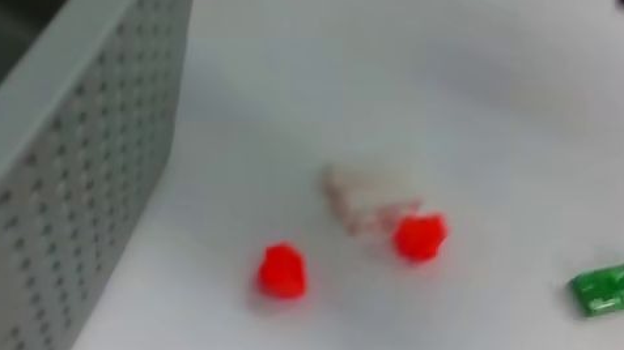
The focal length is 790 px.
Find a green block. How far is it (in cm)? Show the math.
Pixel: (623, 287)
Edge pixels: (611, 268), (620, 310)
Apparent span = √((620 - 611)² + (310 - 268)²) = 43 px
True span ≈ 1.6 cm
Depth = focal length × true span / apparent span = 790 × 1.6 / 43 = 29.4 cm
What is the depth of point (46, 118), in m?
0.137
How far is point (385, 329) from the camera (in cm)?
29.2
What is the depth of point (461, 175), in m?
0.332
